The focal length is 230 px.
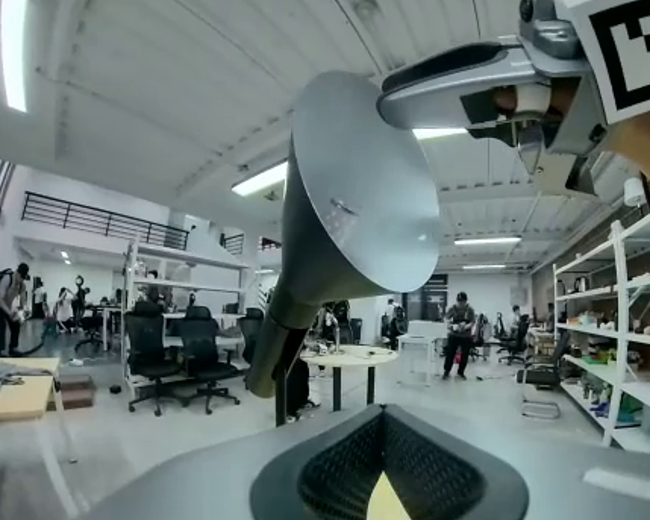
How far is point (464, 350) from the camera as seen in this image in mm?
2741

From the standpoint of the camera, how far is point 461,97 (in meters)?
0.12

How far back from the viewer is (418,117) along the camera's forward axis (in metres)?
0.14

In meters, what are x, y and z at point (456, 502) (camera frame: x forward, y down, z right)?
(0.038, 0.075, 0.037)

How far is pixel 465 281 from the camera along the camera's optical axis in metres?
3.75

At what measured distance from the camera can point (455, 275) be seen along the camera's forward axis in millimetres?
3839

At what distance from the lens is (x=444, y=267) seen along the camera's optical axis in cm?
388.2

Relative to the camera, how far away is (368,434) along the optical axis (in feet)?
0.25

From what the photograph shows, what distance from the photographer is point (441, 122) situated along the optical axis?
138mm

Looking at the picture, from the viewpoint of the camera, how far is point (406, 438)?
2.64 inches

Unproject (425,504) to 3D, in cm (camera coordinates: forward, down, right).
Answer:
(4.9, 9.0, 3.3)

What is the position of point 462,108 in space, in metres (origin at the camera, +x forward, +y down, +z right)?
(0.121, -0.103, 0.083)
